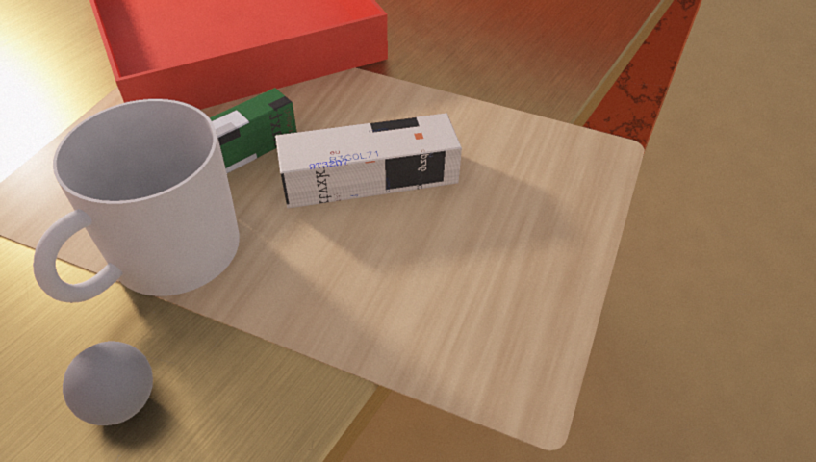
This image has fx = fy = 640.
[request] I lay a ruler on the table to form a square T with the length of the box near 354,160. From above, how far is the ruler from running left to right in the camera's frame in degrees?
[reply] 77 deg
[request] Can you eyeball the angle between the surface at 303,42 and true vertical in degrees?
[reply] 0 deg
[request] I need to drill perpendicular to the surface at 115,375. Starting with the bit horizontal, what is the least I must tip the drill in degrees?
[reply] 54 deg
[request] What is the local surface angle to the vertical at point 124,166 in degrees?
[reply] 2 deg
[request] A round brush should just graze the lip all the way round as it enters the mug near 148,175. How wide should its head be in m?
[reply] 0.079 m
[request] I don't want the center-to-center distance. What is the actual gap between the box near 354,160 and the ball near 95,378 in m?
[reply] 0.131 m
